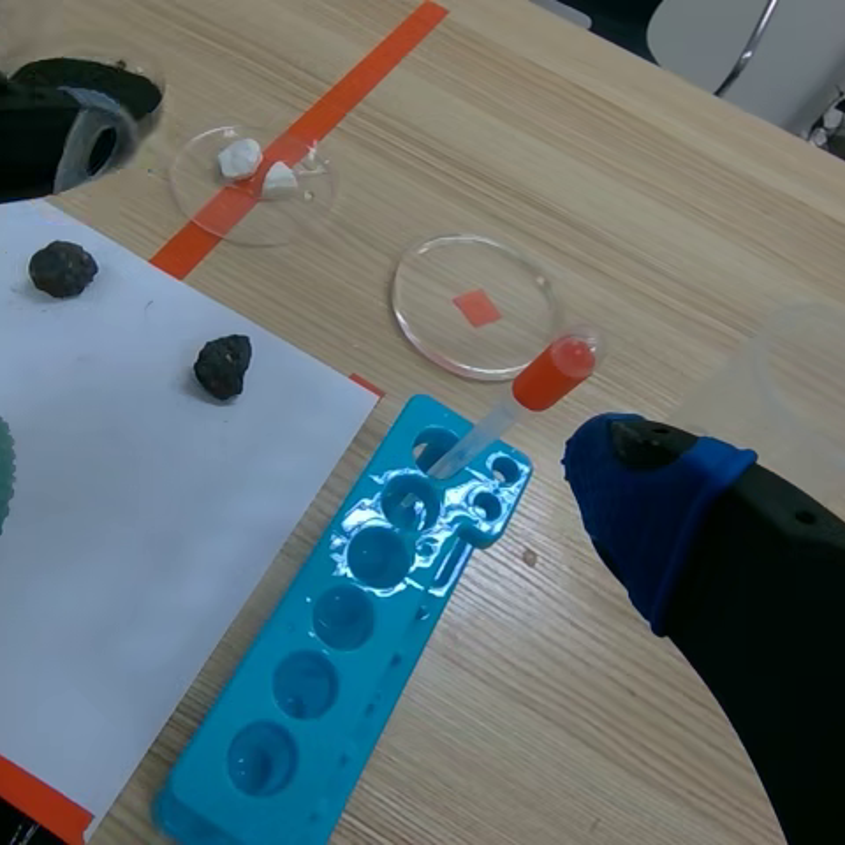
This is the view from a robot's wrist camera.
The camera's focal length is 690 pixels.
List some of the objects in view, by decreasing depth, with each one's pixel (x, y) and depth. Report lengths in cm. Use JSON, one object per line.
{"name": "clear petri dish", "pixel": [71, 53], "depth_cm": 40.3}
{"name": "black rock", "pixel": [141, 97], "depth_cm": 39.0}
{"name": "white rock", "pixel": [279, 182], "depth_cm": 37.0}
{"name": "white rock", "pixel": [242, 159], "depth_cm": 37.0}
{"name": "clear petri dish", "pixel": [472, 305], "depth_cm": 37.0}
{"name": "clear petri dish", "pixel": [233, 212], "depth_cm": 36.8}
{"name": "black rock", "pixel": [60, 270], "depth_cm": 31.0}
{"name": "black rock", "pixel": [220, 367], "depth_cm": 30.3}
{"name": "blue test tube rack", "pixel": [284, 749], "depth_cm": 18.7}
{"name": "test tube", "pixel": [571, 358], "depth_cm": 15.9}

